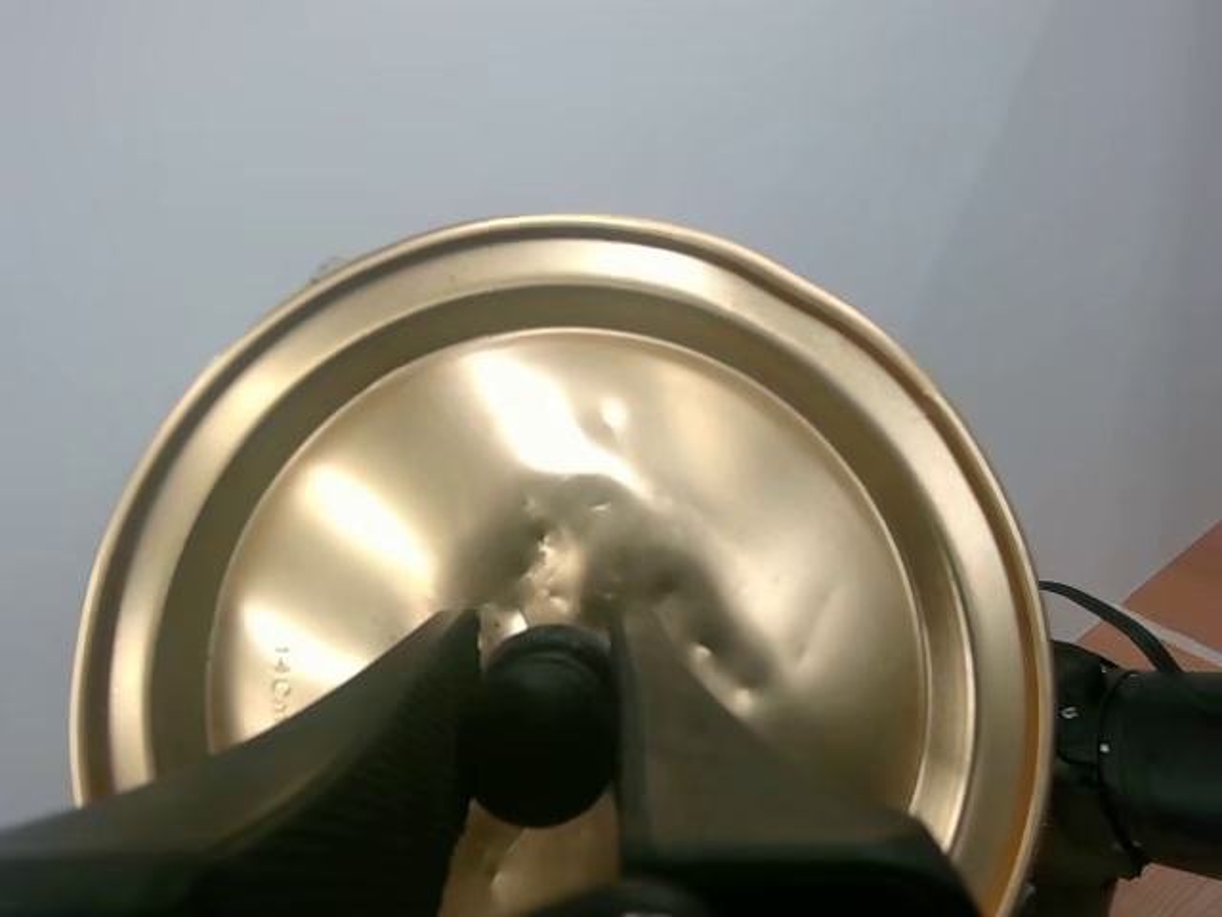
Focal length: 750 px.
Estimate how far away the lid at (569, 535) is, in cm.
13.4
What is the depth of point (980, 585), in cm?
13.0
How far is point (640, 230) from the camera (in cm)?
13.3
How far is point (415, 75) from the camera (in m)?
0.355
